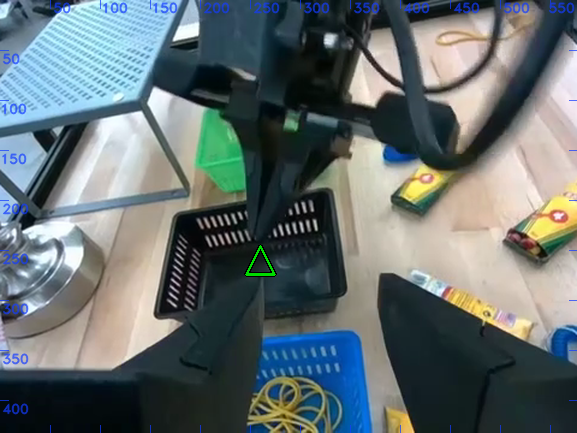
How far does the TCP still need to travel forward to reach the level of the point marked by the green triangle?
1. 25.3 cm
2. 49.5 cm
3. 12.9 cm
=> 1
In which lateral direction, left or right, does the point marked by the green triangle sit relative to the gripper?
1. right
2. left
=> 2
